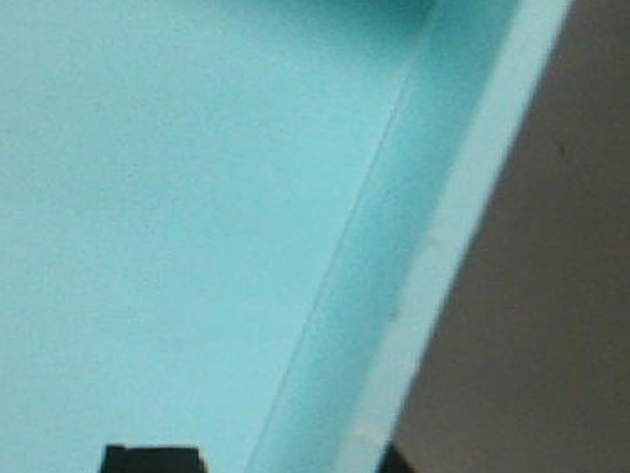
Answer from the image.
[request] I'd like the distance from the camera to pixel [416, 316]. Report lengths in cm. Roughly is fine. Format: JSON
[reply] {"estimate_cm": 9}
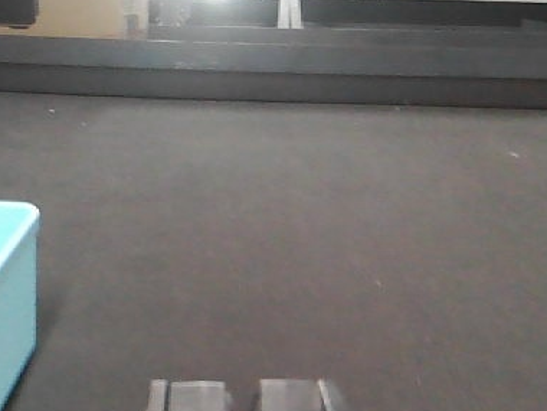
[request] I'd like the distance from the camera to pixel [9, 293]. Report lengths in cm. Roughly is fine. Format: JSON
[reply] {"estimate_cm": 40}
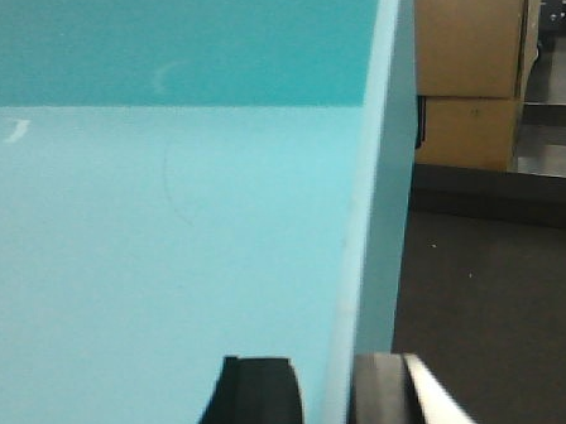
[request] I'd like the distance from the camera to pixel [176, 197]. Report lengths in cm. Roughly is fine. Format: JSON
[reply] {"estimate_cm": 24}
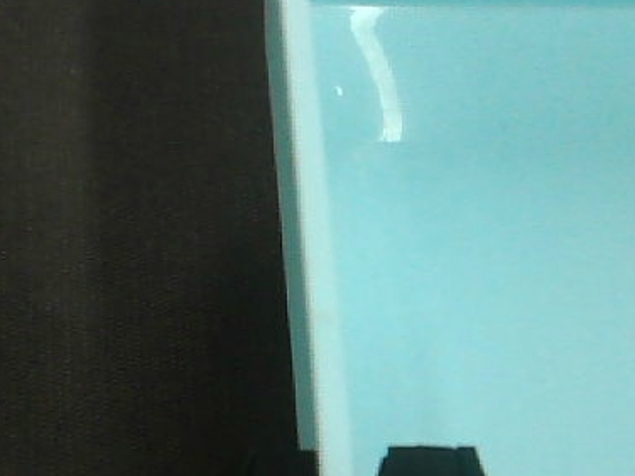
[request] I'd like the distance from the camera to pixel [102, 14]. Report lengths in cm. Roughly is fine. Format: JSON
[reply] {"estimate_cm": 28}
